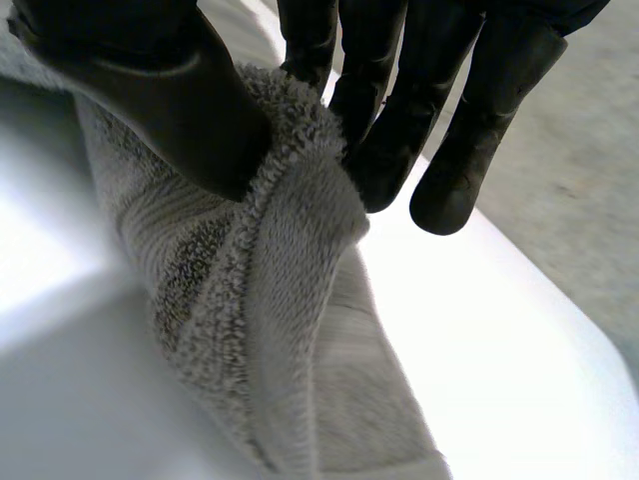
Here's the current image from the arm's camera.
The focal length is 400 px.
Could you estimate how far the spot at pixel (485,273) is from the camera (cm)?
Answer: ~44.1 cm
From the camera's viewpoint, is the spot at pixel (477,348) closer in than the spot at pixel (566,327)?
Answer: Yes
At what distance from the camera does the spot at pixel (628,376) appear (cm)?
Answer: ~53.7 cm
